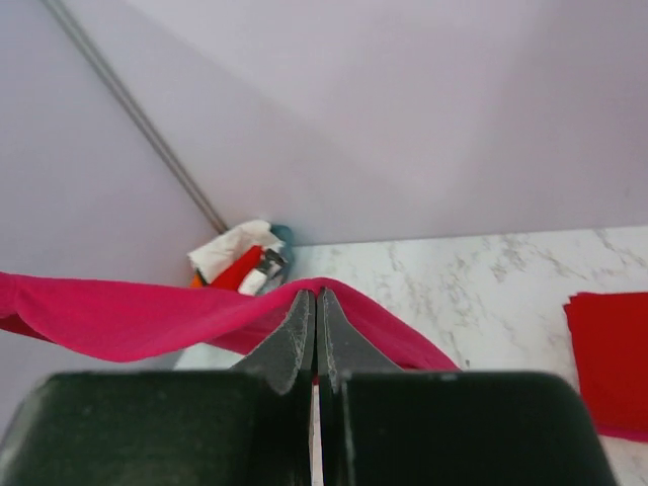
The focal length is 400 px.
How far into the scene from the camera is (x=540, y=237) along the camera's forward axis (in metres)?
0.801

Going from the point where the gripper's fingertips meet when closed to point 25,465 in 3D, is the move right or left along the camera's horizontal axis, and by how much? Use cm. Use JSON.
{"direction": "left", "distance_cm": 2.0}

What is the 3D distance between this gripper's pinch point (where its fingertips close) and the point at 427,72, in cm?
63.3

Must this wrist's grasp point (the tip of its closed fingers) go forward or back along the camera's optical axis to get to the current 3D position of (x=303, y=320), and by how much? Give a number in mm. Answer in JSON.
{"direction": "back", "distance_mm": 40}

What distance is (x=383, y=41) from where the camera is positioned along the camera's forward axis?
659 mm

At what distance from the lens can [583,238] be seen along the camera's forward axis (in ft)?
2.476

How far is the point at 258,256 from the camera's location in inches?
38.98

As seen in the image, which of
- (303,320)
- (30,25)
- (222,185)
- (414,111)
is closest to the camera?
(303,320)

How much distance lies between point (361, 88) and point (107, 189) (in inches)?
24.80

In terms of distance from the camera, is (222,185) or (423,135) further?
(222,185)

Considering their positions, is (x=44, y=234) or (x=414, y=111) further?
(x=44, y=234)

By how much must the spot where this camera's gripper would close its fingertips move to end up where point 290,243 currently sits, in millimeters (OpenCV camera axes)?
(-83, -22, 903)

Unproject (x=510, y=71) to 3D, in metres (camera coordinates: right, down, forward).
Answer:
(0.298, -0.273, 0.619)

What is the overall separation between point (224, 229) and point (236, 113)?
415mm

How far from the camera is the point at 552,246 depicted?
77.2 centimetres

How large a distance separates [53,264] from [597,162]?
3.480 feet

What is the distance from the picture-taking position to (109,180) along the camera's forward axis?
0.927 m

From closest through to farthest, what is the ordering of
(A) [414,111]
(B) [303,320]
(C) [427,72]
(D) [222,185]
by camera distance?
(B) [303,320], (C) [427,72], (A) [414,111], (D) [222,185]

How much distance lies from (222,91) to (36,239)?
489 mm

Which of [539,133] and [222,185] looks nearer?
[539,133]

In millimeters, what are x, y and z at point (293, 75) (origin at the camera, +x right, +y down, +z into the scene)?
(-56, -327, 764)

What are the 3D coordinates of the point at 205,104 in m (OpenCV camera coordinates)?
(-0.267, -0.317, 0.898)

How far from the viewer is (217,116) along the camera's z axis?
912mm

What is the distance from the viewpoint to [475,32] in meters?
0.600

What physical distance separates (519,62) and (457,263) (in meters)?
0.402

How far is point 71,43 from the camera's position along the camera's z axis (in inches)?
34.08

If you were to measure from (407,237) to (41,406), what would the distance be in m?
0.960
